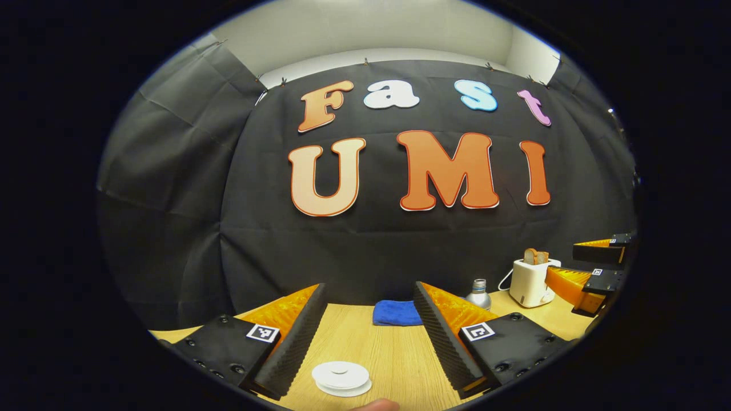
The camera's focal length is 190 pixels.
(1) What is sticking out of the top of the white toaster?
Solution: Slices of bread
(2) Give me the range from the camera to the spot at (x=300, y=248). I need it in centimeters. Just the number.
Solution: 64.4
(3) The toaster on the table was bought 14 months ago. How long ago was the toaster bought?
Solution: 14 months ago
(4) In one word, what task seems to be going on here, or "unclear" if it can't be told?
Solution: Unclear
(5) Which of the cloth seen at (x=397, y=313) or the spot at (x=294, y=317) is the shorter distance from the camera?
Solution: spot at (x=294, y=317)
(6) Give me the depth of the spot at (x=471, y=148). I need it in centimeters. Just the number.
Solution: 54.7
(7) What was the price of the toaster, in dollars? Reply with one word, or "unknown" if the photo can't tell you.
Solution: Unknown
